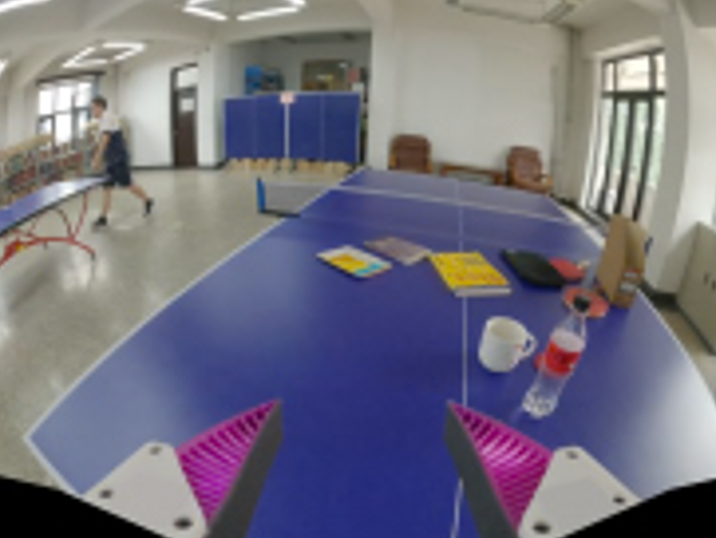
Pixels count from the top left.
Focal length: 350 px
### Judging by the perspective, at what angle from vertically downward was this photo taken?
65°

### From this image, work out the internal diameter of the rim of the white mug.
82 millimeters

